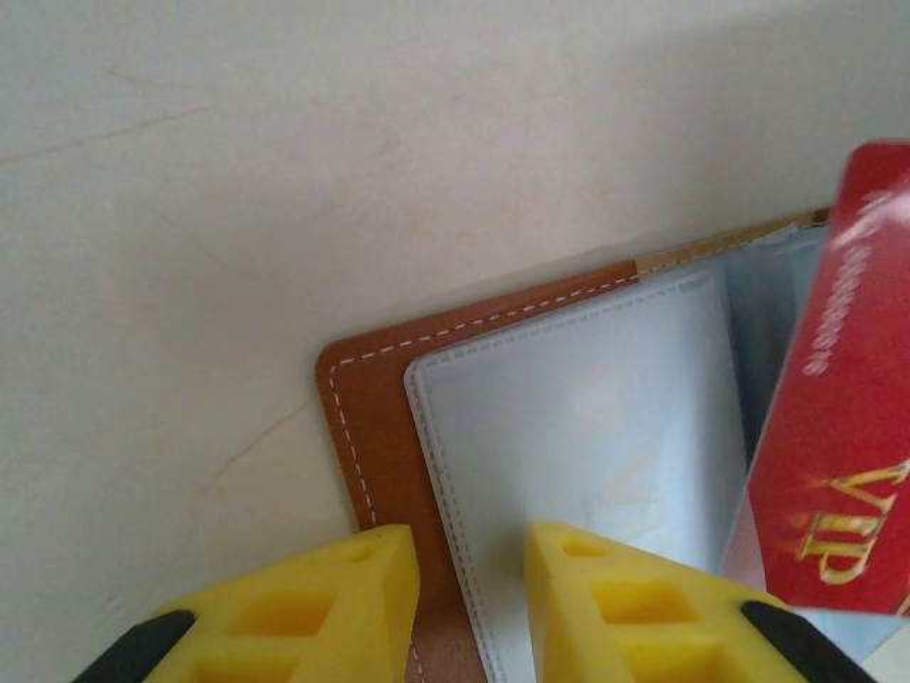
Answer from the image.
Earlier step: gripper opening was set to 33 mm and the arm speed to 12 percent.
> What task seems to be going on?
Possibly putting a card into a holder, or taking it out
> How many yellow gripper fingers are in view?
There are two yellow gripper fingers.
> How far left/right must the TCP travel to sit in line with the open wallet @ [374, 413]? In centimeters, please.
Left 1.4 centimeters.
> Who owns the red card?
Can't tell from the photo
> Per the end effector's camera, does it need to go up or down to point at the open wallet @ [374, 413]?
Up.
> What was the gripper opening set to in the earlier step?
33 mm
